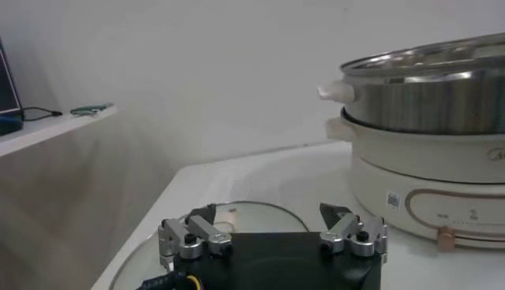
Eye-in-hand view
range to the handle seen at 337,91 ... 14 inches
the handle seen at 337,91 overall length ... 2 inches
